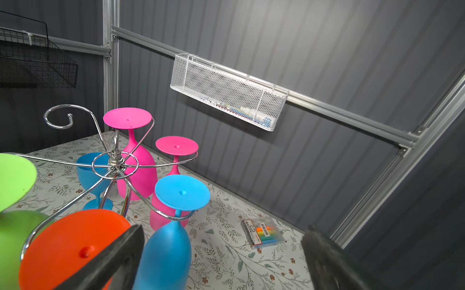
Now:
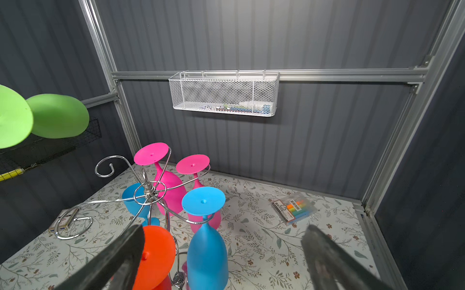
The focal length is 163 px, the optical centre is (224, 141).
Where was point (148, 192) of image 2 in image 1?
[114, 163]
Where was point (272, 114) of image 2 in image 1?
[272, 129]
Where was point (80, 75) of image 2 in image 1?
[74, 11]
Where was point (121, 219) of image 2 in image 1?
[65, 189]
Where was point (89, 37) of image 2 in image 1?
out of view
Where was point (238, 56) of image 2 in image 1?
[254, 62]
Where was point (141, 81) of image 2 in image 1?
[142, 48]
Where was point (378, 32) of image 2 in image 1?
[386, 89]
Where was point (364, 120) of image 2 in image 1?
[351, 166]
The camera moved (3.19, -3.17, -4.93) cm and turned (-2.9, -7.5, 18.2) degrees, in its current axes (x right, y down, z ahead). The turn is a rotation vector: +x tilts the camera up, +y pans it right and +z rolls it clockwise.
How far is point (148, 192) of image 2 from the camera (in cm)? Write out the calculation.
Same point in image 1: (114, 163)
Lens distortion: small
Without the rotation = (114, 163) rotated by (2.9, 7.5, -18.2) degrees = (153, 181)
Disparity in y = 181 − 192 = -11 px
Pixels from centre = 181 − 141 = 40 px
Depth = (focal length × move down − pixels from centre × move ahead) ÷ disparity = (163 × (-3.17) − 40 × (-4.93)) ÷ (-11) = (-516.71 − (-197.2)) ÷ (-11) = -319.51 ÷ (-11) = 29.0 cm
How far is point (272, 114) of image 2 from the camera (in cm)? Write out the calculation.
Same point in image 1: (272, 129)
Lens distortion: small
Without the rotation = (272, 129) rotated by (2.9, 7.5, -18.2) degrees = (288, 101)
Disparity in x = 288 − 272 = 16 px
Pixels from centre = 288 − 224 = 64 px
Depth = (focal length × move right − pixels from centre × move ahead) ÷ disparity = (163 × 3.19 − 64 × (-4.93)) ÷ 16 = (519.97 − (-315.52)) ÷ 16 = 835.49 ÷ 16 = 52.2 cm
